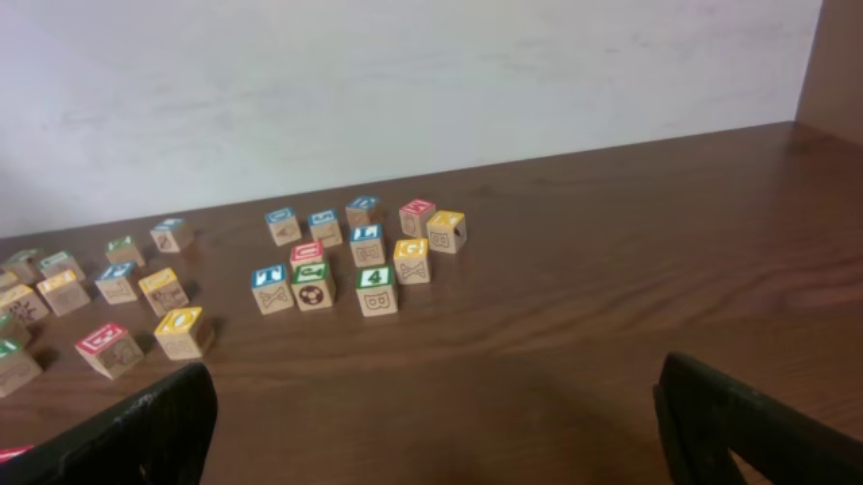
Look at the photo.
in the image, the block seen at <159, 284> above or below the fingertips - above
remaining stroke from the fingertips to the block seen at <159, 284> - 0.28 m
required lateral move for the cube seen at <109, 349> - left
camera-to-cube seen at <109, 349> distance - 0.34 m
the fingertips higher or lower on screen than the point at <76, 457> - higher
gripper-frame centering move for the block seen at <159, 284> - left by 0.25 m, then down by 0.14 m
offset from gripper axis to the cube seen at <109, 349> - left by 0.25 m, then down by 0.15 m
